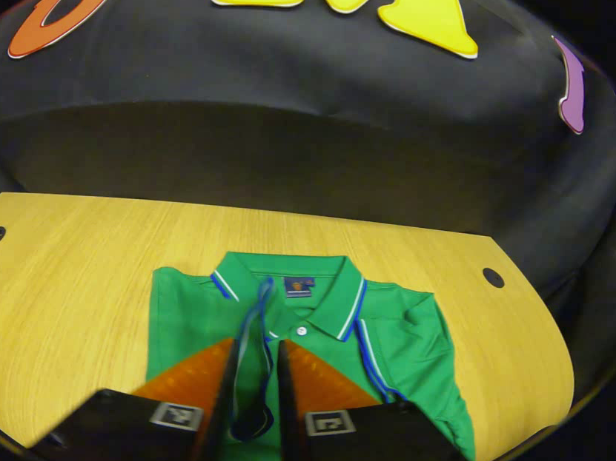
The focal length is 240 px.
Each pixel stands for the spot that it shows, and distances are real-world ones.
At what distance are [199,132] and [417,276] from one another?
379 mm

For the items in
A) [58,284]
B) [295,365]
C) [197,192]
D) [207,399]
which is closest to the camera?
[207,399]

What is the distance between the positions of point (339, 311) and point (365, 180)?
215 mm

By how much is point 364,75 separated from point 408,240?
31.5 centimetres

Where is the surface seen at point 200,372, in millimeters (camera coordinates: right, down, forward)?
(-47, 80, 87)

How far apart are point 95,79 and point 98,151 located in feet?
0.36

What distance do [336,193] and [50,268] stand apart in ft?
1.36

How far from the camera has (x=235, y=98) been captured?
8.27 inches

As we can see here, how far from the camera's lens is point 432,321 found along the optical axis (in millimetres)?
254

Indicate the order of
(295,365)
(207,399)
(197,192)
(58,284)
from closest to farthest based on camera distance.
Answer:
(207,399)
(295,365)
(58,284)
(197,192)

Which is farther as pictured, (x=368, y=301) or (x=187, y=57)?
(x=368, y=301)

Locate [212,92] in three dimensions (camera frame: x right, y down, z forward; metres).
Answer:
(-0.090, -0.169, 0.197)

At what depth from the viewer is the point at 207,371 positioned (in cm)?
9.1

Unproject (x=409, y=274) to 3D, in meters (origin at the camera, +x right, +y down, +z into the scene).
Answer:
(0.161, 0.076, 0.341)

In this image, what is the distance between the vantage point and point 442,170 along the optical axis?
0.37 m

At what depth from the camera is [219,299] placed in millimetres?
215

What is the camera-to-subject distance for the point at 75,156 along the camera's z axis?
6.98 inches

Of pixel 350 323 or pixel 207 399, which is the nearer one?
pixel 207 399

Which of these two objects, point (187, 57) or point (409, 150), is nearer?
point (187, 57)

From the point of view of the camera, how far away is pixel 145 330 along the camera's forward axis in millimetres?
165

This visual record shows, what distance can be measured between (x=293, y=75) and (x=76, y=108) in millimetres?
260

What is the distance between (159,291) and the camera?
0.19m

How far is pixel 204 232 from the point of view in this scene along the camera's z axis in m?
0.29
